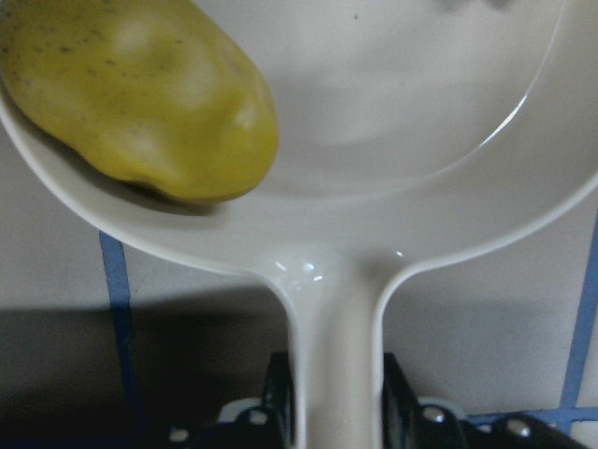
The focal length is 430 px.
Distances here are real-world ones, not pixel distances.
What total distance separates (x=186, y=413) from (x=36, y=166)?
6.15 inches

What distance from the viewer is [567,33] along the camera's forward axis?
0.566 ft

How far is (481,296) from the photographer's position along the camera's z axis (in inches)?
8.71

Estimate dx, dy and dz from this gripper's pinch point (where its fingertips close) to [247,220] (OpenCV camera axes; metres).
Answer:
(-0.033, -0.059, 0.015)

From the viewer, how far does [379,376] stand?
13.5cm

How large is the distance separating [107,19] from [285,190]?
0.095m

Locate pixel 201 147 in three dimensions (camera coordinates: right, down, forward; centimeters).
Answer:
(-3.1, -2.4, 13.4)

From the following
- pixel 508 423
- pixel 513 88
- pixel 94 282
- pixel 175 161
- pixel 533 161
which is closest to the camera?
pixel 508 423

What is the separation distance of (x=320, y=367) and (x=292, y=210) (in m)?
0.076

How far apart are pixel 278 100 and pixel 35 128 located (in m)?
0.092

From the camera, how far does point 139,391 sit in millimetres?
226

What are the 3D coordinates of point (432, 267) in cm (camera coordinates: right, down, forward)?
(4.1, 1.3, 13.7)

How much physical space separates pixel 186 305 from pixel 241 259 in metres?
0.084

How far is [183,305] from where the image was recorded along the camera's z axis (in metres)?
0.214

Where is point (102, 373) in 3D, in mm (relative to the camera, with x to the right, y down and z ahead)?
(-102, 77, 223)

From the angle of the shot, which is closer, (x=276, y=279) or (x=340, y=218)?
(x=276, y=279)

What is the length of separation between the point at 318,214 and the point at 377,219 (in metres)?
0.026

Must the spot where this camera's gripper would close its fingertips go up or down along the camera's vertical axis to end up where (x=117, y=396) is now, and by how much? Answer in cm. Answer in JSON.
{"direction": "down", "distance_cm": 3.2}

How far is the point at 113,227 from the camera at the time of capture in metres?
0.132

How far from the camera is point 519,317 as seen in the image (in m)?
0.225

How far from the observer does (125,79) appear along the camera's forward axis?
12.6 cm

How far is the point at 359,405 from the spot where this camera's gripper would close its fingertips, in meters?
0.028

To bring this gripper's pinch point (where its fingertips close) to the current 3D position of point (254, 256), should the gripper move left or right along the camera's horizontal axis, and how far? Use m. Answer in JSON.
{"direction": "left", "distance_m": 0.027}

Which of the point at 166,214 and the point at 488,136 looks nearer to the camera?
the point at 166,214

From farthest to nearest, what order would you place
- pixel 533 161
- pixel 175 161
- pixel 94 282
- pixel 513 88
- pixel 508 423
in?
pixel 94 282
pixel 513 88
pixel 533 161
pixel 175 161
pixel 508 423

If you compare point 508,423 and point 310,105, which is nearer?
point 508,423

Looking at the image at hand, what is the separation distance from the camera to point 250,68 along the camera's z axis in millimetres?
149
